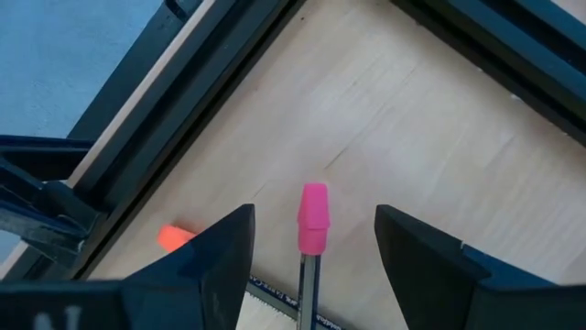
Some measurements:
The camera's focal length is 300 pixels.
- If the pink eraser seen at (312, 218) and the orange eraser seen at (174, 236) swapped places, which one would move leftward in the picture, the orange eraser seen at (174, 236) or the pink eraser seen at (312, 218)?
= the pink eraser
- To move the view from the pink eraser seen at (312, 218) over to the orange eraser seen at (174, 236), should the frame pan right or left?
= left
